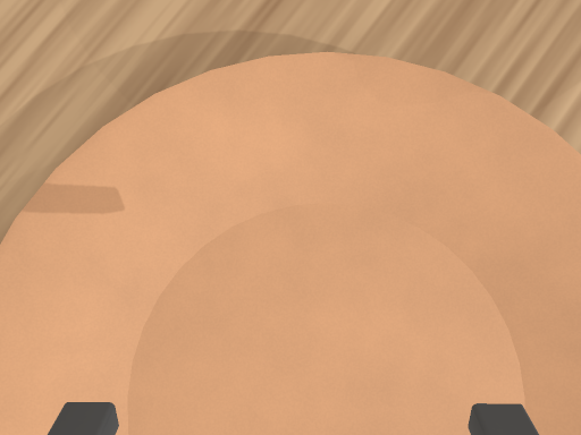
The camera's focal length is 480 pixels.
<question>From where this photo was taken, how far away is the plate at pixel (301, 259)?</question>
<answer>Approximately 17.0 cm.</answer>
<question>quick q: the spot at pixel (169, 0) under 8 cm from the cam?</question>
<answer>No</answer>
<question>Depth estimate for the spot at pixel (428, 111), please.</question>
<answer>Close to 16.6 cm.</answer>
